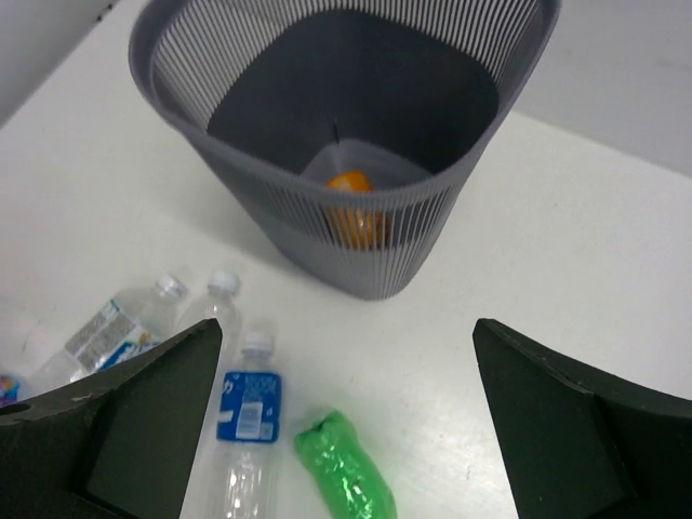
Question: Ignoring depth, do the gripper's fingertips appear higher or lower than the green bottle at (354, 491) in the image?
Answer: higher

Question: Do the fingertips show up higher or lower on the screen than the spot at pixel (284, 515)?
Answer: higher

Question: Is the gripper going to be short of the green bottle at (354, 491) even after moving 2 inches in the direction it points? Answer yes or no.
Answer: no

